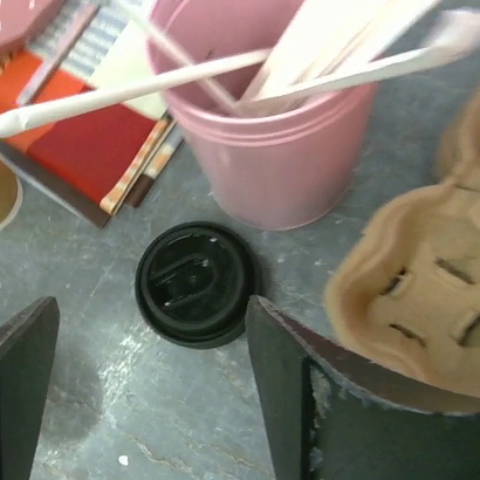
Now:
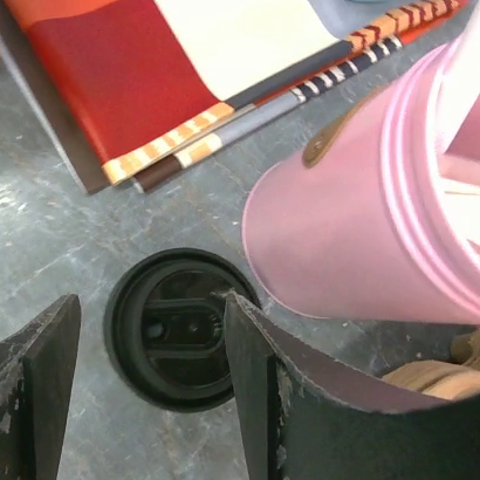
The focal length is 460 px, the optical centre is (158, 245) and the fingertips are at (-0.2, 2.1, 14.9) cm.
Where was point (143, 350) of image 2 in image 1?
[161, 311]
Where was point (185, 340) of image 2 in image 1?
[192, 290]
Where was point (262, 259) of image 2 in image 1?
[238, 209]
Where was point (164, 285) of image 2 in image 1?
[158, 259]
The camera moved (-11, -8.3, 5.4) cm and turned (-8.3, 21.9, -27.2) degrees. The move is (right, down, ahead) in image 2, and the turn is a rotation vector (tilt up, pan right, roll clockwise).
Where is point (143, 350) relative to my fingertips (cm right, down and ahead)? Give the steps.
In image 1: (161, 311)
Lens distortion: small
Corrected for the turn = (161, 311) rotated by (8.3, -21.9, 27.2) degrees = (-34, 198)
Parallax in x = -34 - 143 = -177 px
Pixels from centre = -34 - 158 = -192 px
Depth = (focal length * move right - pixels from centre * move ahead) / parallax = (460 * (-11) - (-192) * 5.4) / (-177) = (-5060 - (-1036.8)) / (-177) = -4023.2 / (-177) = 22.7 cm
Right of the camera = (x - centre x) * depth / focal length = (143 - 158) * 22.7 / 460 = -0.7 cm
Down from the camera = (y - centre y) * depth / focal length = (350 - 245) * 22.7 / 460 = 5.2 cm
From the fingertips = (right, down, depth) - fingertips = (-0.7, 5.2, 22.7) - (-0.2, 2.1, 14.9) = (-0.5, 3.1, 7.8) cm
Is that point where the fingertips would close? no
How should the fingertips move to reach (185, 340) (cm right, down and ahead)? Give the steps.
In image 1: (192, 290)
Lens distortion: small
Corrected for the turn = (192, 290) rotated by (8.3, -21.9, 27.2) degrees = (8, 194)
Parallax in x = 8 - 185 = -177 px
Pixels from centre = 8 - 158 = -150 px
Depth = (focal length * move right - pixels from centre * move ahead) / parallax = (460 * (-11) - (-150) * 5.4) / (-177) = (-5060 - (-810)) / (-177) = -4250 / (-177) = 24.0 cm
Right of the camera = (x - centre x) * depth / focal length = (185 - 158) * 24.0 / 460 = 1.4 cm
Down from the camera = (y - centre y) * depth / focal length = (340 - 245) * 24.0 / 460 = 5.0 cm
From the fingertips = (right, down, depth) - fingertips = (1.4, 5.0, 24.0) - (-0.2, 2.1, 14.9) = (1.6, 2.9, 9.1) cm
Is that point where the fingertips would close? no
